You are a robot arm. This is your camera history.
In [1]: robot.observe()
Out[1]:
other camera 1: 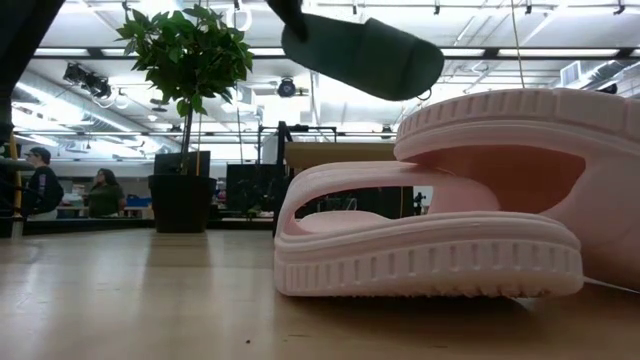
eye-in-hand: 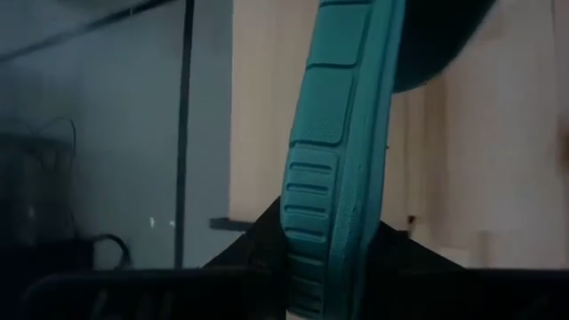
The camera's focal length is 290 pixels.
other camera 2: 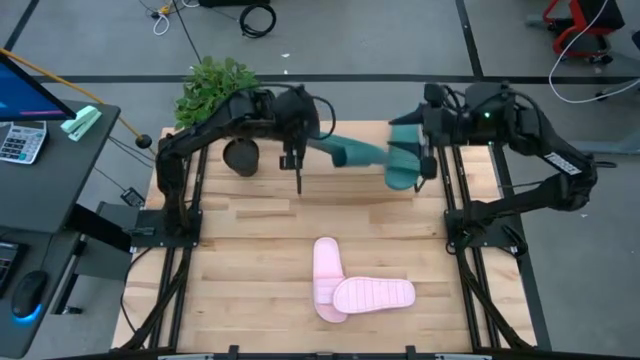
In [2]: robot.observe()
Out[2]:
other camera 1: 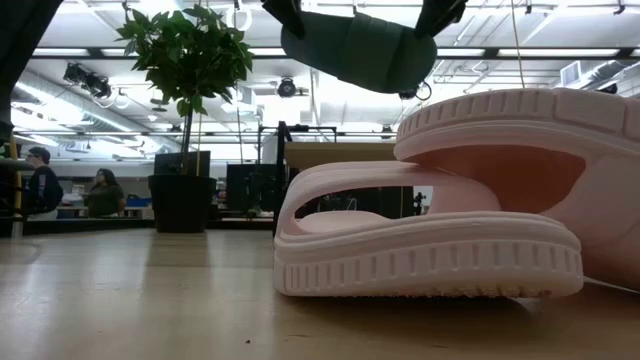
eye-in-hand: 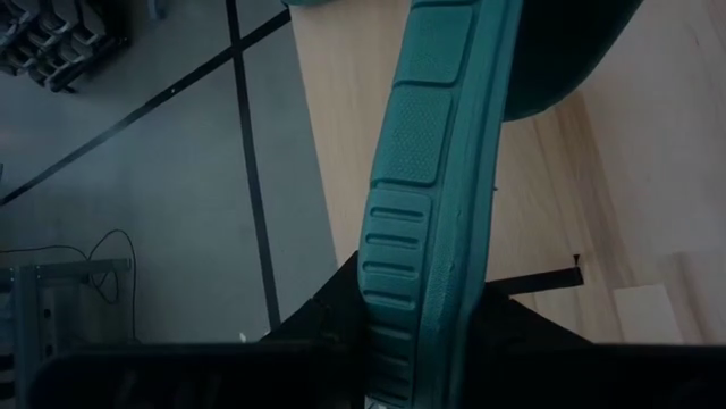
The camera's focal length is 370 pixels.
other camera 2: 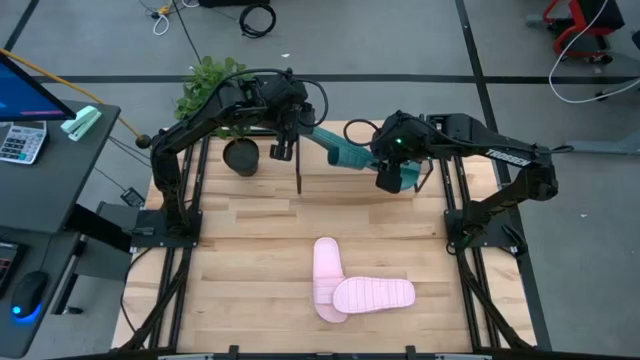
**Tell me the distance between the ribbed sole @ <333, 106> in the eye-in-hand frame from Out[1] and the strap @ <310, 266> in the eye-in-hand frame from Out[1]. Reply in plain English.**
~1.6 inches

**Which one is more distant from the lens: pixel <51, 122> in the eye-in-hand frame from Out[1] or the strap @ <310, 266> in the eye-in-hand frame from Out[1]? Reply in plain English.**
I'd go with pixel <51, 122> in the eye-in-hand frame from Out[1].

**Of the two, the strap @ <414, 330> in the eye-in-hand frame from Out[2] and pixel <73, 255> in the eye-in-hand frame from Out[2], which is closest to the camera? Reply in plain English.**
Pretty sure it's the strap @ <414, 330> in the eye-in-hand frame from Out[2].

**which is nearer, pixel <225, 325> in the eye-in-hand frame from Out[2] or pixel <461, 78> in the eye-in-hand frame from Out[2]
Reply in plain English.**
Looks like pixel <461, 78> in the eye-in-hand frame from Out[2].

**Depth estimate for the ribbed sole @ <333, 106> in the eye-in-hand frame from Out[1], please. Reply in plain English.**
Approximately 3.0 inches.

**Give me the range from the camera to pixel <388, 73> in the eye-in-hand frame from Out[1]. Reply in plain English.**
Roughly 3.0 inches.

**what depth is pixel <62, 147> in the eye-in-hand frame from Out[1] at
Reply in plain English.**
Around 88.7 inches.

